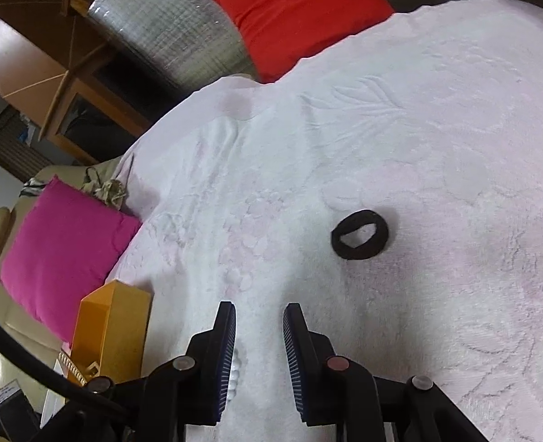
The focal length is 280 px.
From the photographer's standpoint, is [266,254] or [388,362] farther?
[266,254]

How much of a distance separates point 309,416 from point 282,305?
0.560 ft

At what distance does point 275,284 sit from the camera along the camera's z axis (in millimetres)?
251

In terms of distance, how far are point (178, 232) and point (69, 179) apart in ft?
2.57

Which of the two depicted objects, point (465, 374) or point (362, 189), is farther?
point (362, 189)

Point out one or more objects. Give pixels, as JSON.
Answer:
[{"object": "black hair tie", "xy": [341, 245]}]

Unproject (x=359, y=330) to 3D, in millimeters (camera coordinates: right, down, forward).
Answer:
(63, 76, 180)

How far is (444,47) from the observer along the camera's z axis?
0.905 feet

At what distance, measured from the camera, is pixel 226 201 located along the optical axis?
389mm

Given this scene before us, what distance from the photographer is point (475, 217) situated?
0.17 m

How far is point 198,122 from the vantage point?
0.57 m

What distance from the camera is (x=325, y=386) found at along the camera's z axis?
7.1cm

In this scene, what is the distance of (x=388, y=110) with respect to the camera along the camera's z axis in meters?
0.28

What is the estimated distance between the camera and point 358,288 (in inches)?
7.82

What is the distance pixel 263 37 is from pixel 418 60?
475mm

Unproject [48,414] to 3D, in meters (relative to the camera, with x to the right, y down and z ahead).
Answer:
(-0.609, 0.526, 0.437)

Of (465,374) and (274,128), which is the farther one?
(274,128)

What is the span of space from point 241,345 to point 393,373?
0.14m
